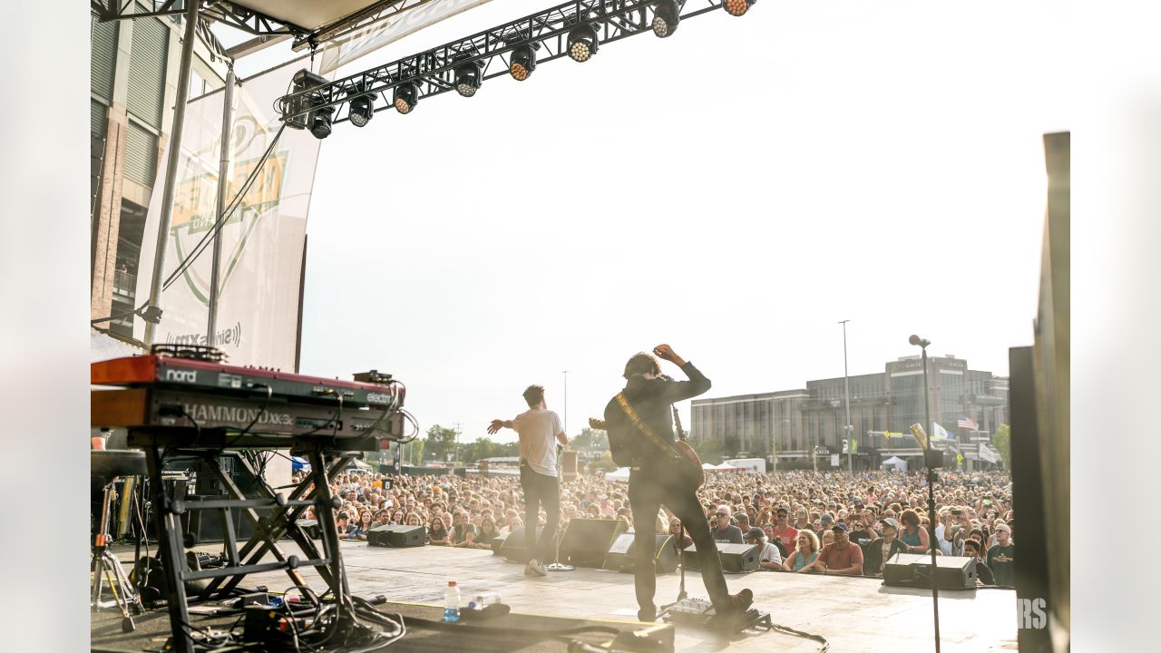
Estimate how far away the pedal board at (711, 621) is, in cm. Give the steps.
Edge pixels: (663, 606), (774, 626)
Physical size ≈ 40.3 cm
Size in the image = sqrt((774 - 663)^2 + (626 - 606)^2) = 113 px
Focal length ≈ 770 px
Distance from the camera = focal length * physical size / size in the image = 770 * 40.3 / 113 = 274.6 cm
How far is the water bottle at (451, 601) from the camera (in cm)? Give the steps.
Edge pixels: (453, 580), (451, 622)
Physical size ≈ 15.8 cm
Size in the image = sqrt((453 - 451)^2 + (622 - 580)^2) = 42 px
Distance from the camera = focal length * physical size / size in the image = 770 * 15.8 / 42 = 289.7 cm
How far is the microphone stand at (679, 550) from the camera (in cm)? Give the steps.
Edge pixels: (679, 520), (664, 616)
Physical size ≈ 38.0 cm
Size in the image = sqrt((679 - 664)^2 + (616 - 520)^2) = 97 px
Distance from the camera = focal length * physical size / size in the image = 770 * 38.0 / 97 = 301.6 cm
